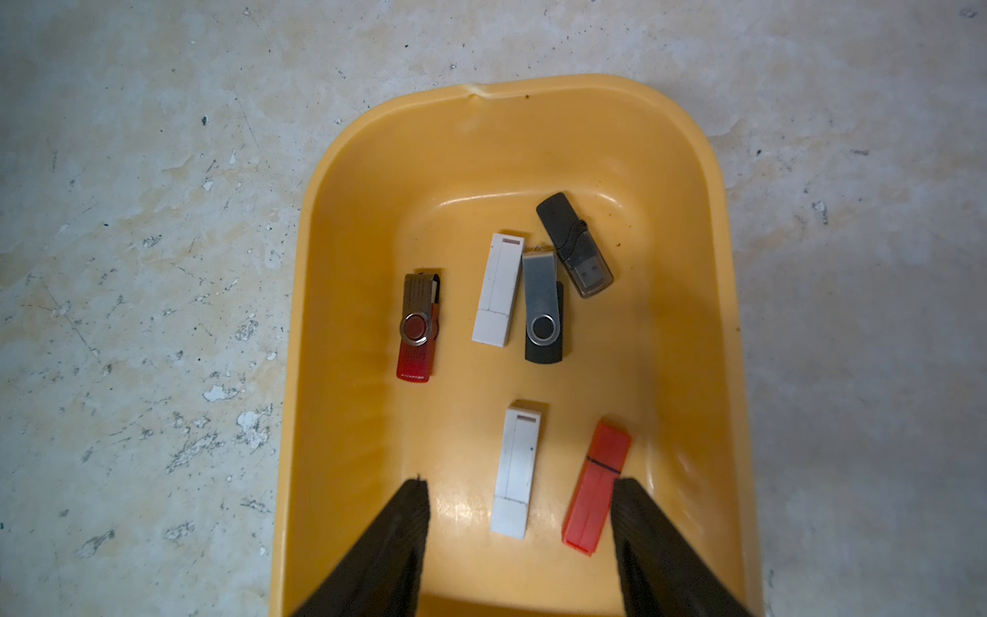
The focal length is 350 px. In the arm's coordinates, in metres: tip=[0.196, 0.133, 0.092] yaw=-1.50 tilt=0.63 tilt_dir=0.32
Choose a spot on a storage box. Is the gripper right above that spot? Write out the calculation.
Storage box: pixel (481, 133)
Spot straight below the gripper: (541, 438)
Error right in the picture ~ -0.024 m
Error up in the picture ~ 0.131 m
Picture right, in the arm's axes = (cos(yaw), sin(yaw)) = (cos(-1.50), sin(-1.50)) = (0.071, -0.997)
Picture up, in the arm's axes = (-sin(yaw), cos(yaw)) = (0.997, 0.071)
Move = error right * picture right + error up * picture up = -0.024 * (0.071, -0.997) + 0.131 * (0.997, 0.071) = (0.129, 0.033) m
Target = tip + move = (0.196, 0.133) + (0.129, 0.033) = (0.325, 0.166) m
Distance to move = sqrt(0.129**2 + 0.033**2) = 0.133 m
Lined up (within 0.02 m)? 0.133 >= 0.02, so no
